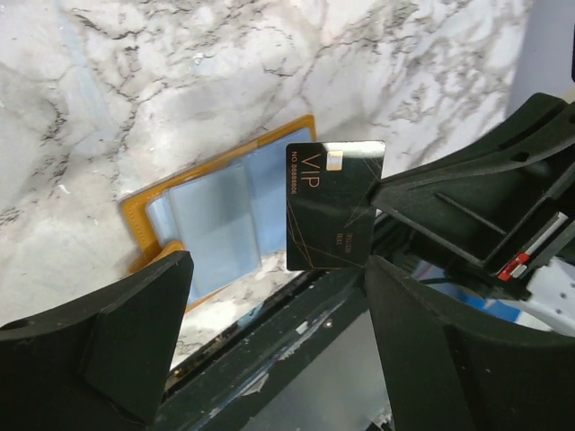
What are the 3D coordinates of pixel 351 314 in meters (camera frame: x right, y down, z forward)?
(0.082, 0.126, 0.468)

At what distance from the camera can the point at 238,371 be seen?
1.148ft

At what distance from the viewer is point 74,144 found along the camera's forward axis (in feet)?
0.578

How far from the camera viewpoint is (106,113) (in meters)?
0.181

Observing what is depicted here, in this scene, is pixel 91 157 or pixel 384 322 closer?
pixel 384 322

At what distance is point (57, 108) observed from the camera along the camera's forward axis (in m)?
0.165

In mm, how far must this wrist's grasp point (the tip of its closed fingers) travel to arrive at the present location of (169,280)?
45

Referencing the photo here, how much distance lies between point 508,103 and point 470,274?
13.69 inches

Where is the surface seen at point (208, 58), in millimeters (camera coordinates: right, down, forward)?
(-48, -95, 207)

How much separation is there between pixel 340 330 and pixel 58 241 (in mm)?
361

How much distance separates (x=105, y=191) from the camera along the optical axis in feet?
0.641

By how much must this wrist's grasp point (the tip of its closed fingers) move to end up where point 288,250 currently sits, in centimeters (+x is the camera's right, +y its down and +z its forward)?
(0.6, -0.1, 5.7)

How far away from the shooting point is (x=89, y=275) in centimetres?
20.7

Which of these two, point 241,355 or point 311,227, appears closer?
point 311,227

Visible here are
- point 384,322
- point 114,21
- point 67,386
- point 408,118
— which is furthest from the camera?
point 408,118

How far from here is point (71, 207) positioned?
0.187 metres

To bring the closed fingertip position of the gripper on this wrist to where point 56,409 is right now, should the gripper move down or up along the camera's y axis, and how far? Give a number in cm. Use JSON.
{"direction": "down", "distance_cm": 1.8}

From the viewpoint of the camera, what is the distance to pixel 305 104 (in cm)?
27.2

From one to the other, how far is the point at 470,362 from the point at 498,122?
63.7 centimetres

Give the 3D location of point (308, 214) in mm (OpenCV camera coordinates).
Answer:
(10, -3, 195)

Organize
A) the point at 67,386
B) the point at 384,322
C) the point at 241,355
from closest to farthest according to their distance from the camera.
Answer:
the point at 67,386 → the point at 384,322 → the point at 241,355

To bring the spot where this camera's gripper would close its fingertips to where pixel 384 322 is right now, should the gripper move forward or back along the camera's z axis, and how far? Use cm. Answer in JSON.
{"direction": "back", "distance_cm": 3.1}

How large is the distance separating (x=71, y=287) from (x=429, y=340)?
0.202 metres

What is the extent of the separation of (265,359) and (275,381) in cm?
4.3

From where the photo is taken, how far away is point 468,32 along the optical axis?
1.316 feet

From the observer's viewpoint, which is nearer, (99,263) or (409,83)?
(99,263)

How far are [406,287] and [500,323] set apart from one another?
1.11 inches
